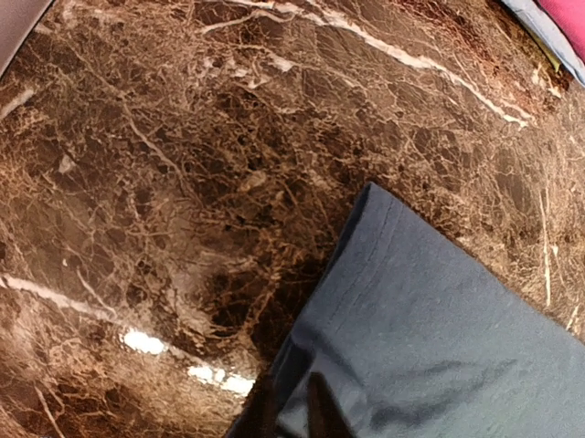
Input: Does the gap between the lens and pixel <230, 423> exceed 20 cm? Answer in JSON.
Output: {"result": false}
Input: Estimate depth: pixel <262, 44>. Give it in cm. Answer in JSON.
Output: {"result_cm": 12.6}
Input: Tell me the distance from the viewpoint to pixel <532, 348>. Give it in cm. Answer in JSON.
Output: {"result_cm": 16.3}
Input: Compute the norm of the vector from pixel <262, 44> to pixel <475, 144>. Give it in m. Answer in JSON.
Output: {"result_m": 0.124}
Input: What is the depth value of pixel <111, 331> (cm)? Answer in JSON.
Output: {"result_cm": 11.7}
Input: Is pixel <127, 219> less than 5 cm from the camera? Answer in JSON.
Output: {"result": false}
